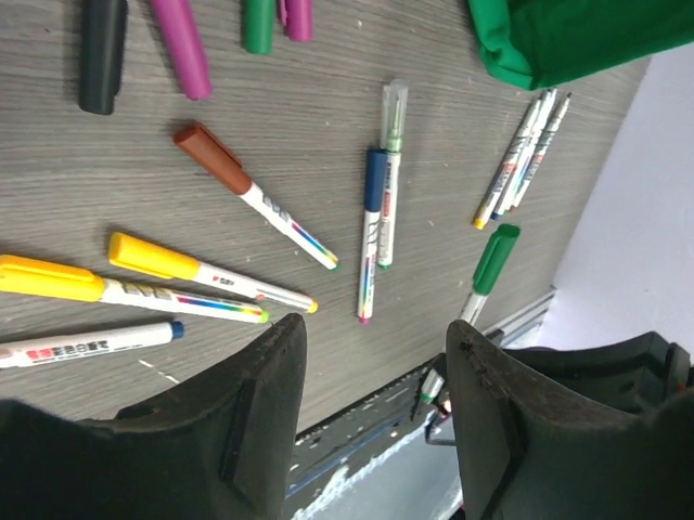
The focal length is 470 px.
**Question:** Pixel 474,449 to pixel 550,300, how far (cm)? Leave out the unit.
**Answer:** 78.3

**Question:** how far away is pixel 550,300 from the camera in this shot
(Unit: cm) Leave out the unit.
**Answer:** 80.2

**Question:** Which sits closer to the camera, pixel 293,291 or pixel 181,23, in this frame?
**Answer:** pixel 181,23

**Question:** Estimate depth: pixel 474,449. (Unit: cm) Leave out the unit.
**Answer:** 9.4

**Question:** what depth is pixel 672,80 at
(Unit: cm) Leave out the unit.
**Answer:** 61.7

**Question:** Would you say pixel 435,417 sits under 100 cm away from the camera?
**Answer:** Yes

